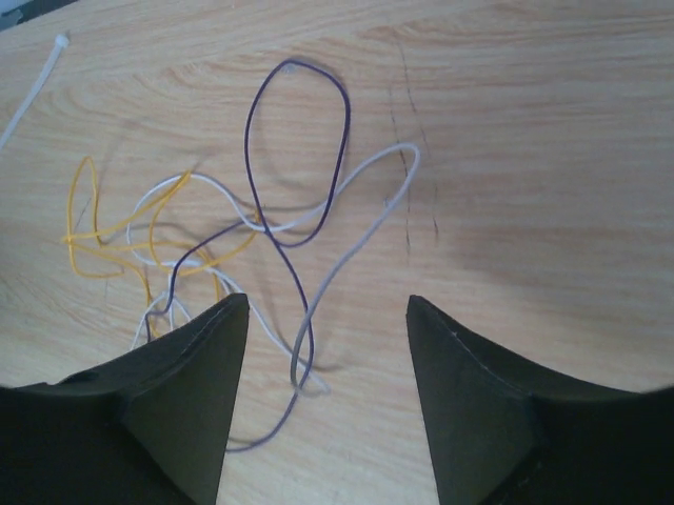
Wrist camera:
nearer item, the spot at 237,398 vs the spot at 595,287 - the spot at 595,287
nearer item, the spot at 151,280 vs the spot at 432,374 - the spot at 432,374
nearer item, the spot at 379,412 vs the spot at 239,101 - the spot at 379,412
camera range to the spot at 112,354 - 29.1 centimetres
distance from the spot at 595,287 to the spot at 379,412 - 10.2 centimetres
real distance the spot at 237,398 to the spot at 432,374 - 14.8 centimetres
